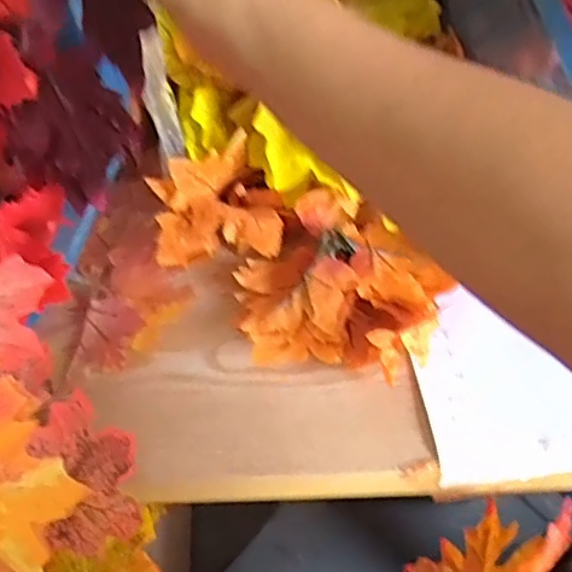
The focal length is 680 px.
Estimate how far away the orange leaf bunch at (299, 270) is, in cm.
46.5
